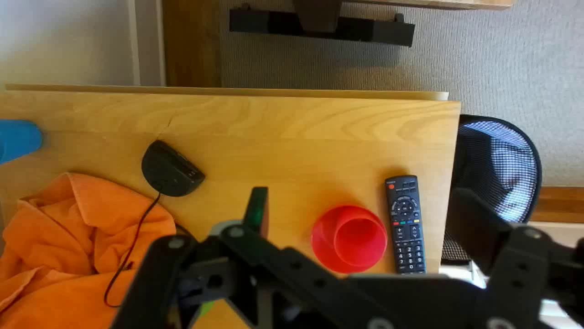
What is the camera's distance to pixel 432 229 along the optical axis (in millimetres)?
561

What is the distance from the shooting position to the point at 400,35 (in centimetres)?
112.0

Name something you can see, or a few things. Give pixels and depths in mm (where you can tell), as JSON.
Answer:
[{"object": "thin dark cord", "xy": [150, 208]}, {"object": "blue cup", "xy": [20, 138], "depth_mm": 539}, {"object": "black remote", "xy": [406, 224], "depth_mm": 537}]

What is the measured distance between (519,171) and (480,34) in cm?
57.0

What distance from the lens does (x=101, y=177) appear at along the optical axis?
60.3cm

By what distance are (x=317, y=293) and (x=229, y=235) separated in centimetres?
4.3

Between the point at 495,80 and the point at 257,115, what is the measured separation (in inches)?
41.16

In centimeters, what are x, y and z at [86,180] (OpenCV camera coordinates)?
(-36.3, 2.5, 58.5)

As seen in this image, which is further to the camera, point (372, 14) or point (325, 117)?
point (372, 14)

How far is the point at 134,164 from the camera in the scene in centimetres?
59.1

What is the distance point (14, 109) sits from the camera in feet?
1.93

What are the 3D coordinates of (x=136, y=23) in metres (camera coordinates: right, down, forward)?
(-0.544, -0.493, 1.158)

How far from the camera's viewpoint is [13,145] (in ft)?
1.71

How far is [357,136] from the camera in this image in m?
0.54

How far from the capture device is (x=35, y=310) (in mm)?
513

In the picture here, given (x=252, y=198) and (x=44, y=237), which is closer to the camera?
(x=252, y=198)

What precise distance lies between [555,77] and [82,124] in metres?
1.44

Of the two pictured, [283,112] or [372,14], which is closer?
[283,112]
